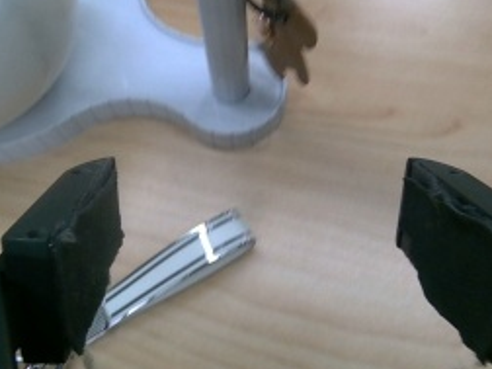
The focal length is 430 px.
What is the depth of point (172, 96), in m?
0.221
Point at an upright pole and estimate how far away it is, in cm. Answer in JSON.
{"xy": [219, 6], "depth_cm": 16.0}
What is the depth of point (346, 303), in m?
0.186
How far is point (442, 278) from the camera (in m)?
0.085
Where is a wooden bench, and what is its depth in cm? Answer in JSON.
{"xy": [446, 75], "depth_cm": 22.9}
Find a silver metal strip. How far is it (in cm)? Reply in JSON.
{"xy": [190, 258], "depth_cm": 18.0}
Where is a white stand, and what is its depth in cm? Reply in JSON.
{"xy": [135, 75], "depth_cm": 22.9}
